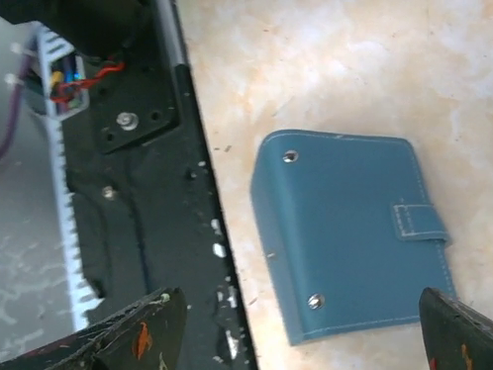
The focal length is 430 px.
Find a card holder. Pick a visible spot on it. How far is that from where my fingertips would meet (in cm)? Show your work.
Where the fingertips would meet: pixel (298, 299), depth ≈ 14.9 cm
Card holder: pixel (354, 239), depth ≈ 20.7 cm
Ahead = object depth − fingertip depth = 20.7 − 14.9 = 5.8 cm
Right of the fingertips ≈ 2.6 cm
Down from the fingertips ≈ -2.1 cm
Distance = √(ahead² + right² + down²) = √(5.8² + 2.6² + (-2.1)²) = 6.7 cm
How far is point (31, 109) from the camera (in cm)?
35.2
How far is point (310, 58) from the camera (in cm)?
28.5
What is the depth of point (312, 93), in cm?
28.1
